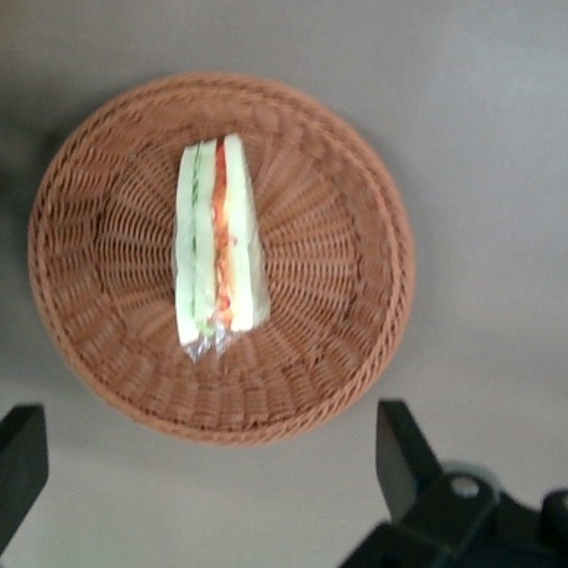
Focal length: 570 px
How wide should I open the fingers to get around the basket?
=> My estimate is 29 cm.
Depth-wise, which is further back, the sandwich or the basket?
=> The basket is deeper.
